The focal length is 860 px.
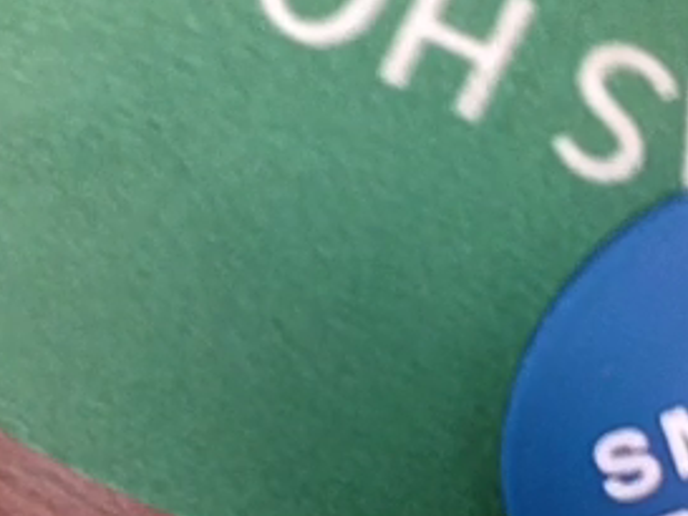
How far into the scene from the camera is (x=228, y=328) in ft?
0.228

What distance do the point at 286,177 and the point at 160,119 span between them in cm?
1.1

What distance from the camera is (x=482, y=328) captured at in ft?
0.221

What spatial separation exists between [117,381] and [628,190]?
4.5 cm

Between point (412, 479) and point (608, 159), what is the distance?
0.103 feet

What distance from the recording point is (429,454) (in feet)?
0.232

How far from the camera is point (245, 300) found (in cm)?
6.9

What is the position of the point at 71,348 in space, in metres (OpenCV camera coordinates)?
(-0.024, 0.007, 0.072)

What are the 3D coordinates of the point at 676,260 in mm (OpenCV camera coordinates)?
(25, 0, 61)

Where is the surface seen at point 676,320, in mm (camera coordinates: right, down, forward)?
(25, 4, 62)

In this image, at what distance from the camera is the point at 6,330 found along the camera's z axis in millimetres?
72

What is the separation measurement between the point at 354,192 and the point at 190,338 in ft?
0.060

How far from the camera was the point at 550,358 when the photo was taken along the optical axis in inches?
2.53

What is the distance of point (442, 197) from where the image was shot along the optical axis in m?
0.065

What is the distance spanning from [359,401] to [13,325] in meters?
0.031

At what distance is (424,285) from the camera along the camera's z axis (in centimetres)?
6.7

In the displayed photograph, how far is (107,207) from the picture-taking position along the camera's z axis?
0.068 m
